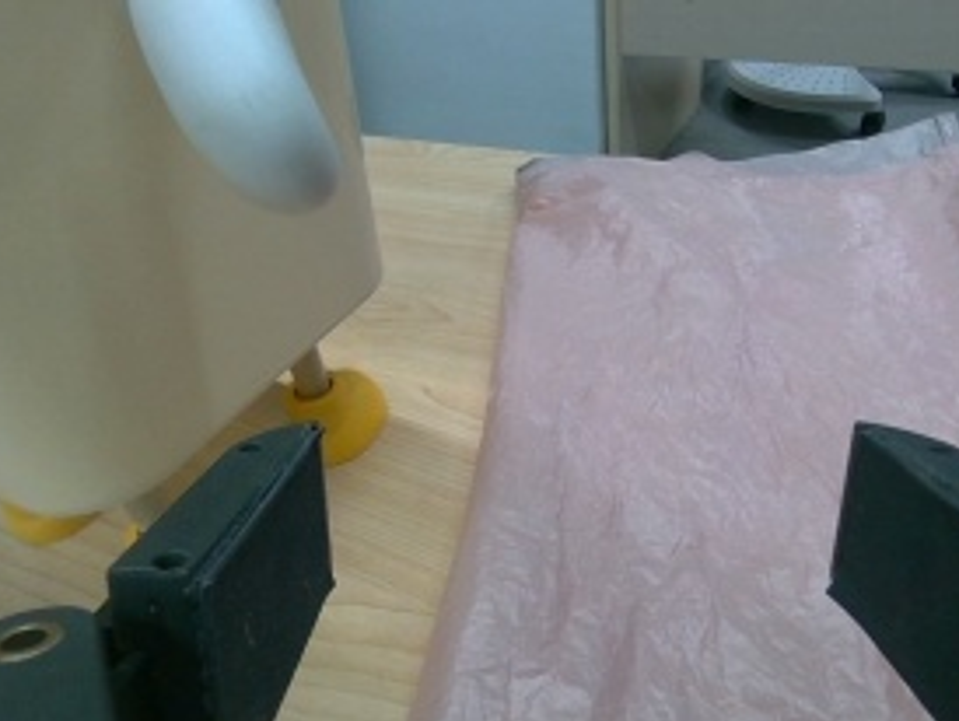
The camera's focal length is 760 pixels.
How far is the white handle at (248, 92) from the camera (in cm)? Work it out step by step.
Actual size ~ 2.1 cm
Edges: (179, 121), (299, 72)
Size in the image = sqrt((299 - 179)**2 + (121 - 72)**2) = 130 px
Depth = focal length * actual size / size in the image = 760 * 2.1 / 130 = 12.3 cm
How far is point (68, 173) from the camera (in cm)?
15.5
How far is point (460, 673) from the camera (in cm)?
22.7
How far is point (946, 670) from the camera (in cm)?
7.9
